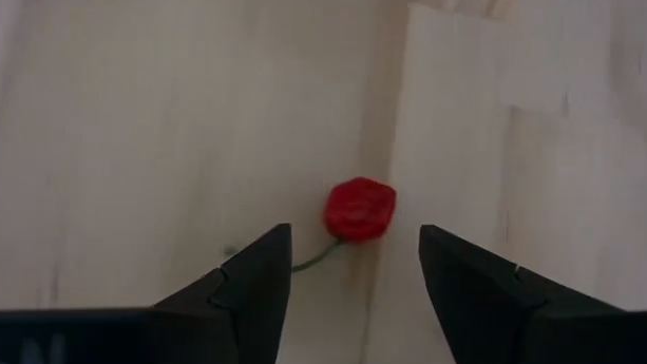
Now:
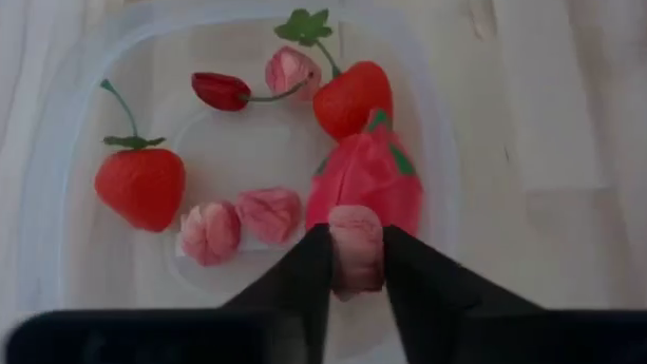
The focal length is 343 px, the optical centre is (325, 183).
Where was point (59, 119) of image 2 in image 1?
out of view
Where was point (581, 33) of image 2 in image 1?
out of view
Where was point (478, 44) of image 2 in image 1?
out of view
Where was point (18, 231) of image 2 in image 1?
out of view
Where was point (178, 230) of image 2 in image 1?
out of view
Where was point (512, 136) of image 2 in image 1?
out of view
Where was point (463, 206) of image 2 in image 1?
out of view
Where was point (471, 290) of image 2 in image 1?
on the gripper
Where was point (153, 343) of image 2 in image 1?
on the gripper
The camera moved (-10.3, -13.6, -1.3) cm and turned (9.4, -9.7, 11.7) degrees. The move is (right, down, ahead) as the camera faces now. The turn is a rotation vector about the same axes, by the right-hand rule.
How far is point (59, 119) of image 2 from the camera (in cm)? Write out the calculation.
Match in image 1: out of view, so can't triangulate
Depth ~ 20.7 cm
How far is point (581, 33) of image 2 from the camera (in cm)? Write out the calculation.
Match in image 1: out of view, so can't triangulate
Depth ~ 19.8 cm
